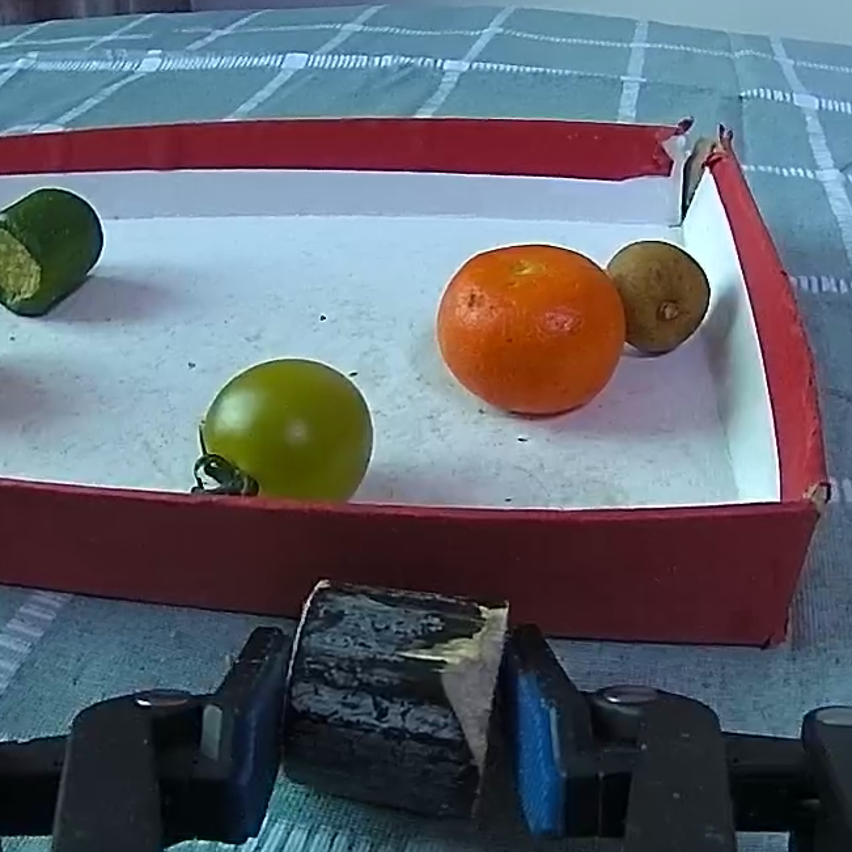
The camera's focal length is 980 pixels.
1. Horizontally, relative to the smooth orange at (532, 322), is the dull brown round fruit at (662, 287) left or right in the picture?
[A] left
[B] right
[B] right
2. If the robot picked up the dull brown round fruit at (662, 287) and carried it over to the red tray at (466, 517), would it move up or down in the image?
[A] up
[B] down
[B] down
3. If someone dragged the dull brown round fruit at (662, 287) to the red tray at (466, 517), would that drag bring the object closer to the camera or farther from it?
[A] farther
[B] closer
[B] closer
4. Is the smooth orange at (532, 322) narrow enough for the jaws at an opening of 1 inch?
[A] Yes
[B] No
[B] No
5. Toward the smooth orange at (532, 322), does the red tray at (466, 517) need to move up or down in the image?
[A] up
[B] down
[A] up
